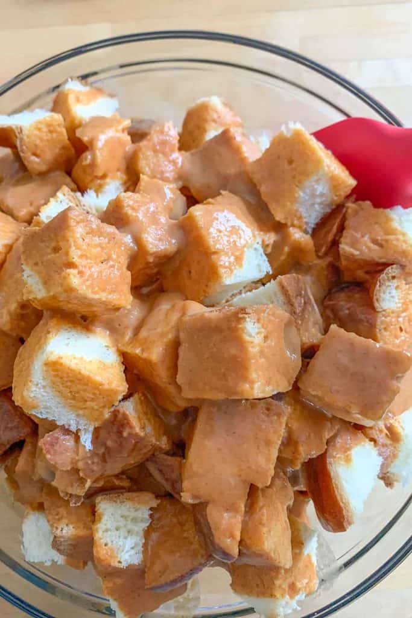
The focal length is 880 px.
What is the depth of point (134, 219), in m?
0.29
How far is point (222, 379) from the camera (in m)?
0.27
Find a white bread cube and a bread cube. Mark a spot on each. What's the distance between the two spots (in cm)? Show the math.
White bread cube: pixel (69, 376), depth ≈ 27.0 cm
Bread cube: pixel (230, 465), depth ≈ 27.5 cm
Gap in the image plane ≈ 5.7 cm
Depth gap = 27.5 − 27.0 = 0.5 cm
Straight-line distance = √(gap in the image plane² + depth gap²) = √(5.7² + 0.5²) = 5.7 cm
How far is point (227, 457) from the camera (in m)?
0.28
